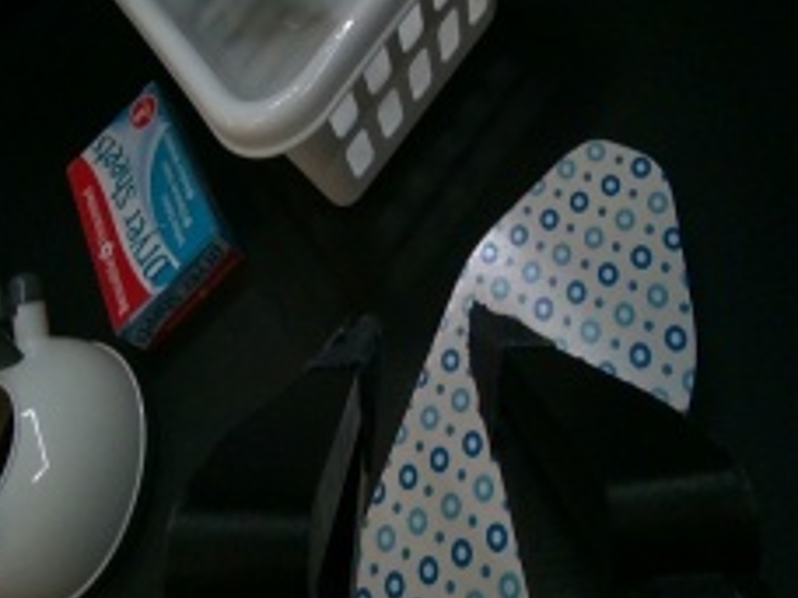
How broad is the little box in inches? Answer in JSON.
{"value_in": 3.5}
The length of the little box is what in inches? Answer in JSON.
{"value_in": 5.1}
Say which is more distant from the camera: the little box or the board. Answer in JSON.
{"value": "little box"}
